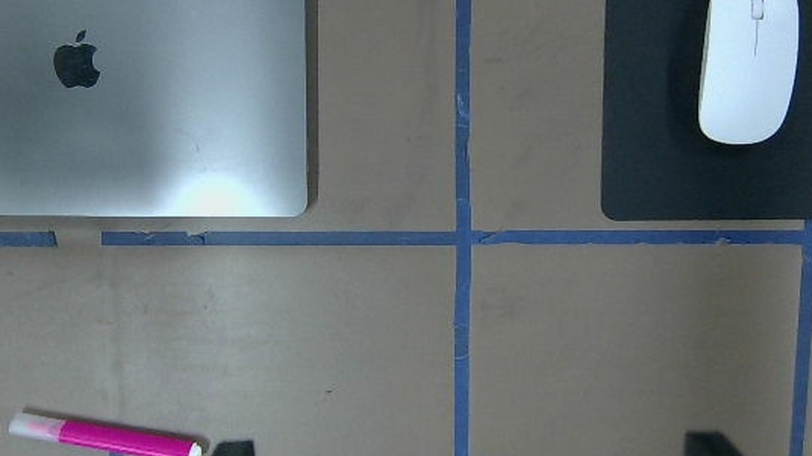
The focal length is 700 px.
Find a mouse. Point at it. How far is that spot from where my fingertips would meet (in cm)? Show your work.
Where the fingertips would meet: pixel (465, 452), depth: about 16.0 cm
Mouse: pixel (747, 56), depth: about 43.9 cm
Ahead = object depth - fingertip depth = 43.9 - 16.0 = 27.9 cm
Right of the fingertips: about 19.6 cm
Down from the fingertips: about -14.6 cm
Straight-line distance = sqrt(ahead^2 + right^2 + down^2) = sqrt(27.9^2 + 19.6^2 + (-14.6)^2) = 37.1 cm
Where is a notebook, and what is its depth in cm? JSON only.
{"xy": [115, 47], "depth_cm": 46.1}
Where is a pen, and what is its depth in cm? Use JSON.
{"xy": [106, 435], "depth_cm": 49.0}
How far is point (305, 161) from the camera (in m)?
0.470
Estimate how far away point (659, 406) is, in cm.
49.0
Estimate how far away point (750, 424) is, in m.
0.491
